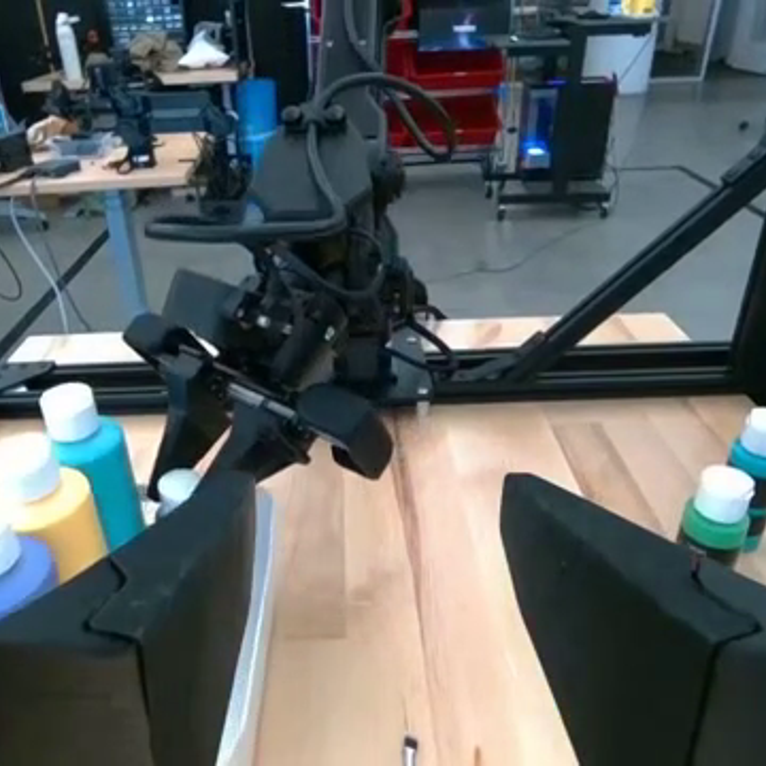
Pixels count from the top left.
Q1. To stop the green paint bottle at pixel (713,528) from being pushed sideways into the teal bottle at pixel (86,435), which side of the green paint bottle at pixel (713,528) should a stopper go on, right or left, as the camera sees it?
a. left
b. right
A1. a. left

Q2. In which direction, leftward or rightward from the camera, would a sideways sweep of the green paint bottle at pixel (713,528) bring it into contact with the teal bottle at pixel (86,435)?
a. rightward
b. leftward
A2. b. leftward

